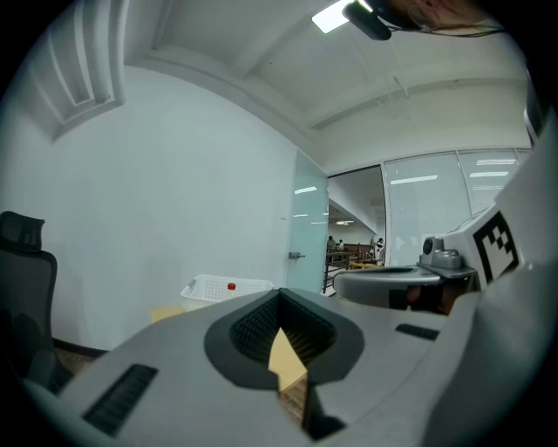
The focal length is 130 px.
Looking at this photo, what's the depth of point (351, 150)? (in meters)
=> About 2.123 m.
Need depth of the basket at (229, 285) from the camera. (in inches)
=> About 19.6 in.
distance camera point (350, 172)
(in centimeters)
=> About 216.7 cm.
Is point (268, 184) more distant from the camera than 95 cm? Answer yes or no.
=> Yes.
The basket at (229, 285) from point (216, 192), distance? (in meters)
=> About 0.869 m.
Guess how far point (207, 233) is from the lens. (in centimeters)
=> About 101.6 cm.
